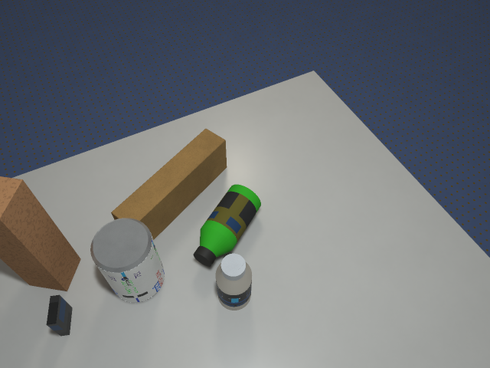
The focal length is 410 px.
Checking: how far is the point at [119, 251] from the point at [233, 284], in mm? 143
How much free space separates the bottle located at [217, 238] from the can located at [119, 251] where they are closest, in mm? 45
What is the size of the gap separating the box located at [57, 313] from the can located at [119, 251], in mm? 58
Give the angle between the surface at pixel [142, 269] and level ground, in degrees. 90
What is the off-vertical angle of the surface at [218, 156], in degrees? 0
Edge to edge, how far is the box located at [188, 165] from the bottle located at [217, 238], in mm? 45
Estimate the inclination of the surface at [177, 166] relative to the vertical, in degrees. 90
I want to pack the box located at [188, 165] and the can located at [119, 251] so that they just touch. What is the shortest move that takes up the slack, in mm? 4
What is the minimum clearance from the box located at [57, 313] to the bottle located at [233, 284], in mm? 198
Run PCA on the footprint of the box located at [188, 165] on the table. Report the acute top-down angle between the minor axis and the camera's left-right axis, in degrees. 37
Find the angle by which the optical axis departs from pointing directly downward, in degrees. 35
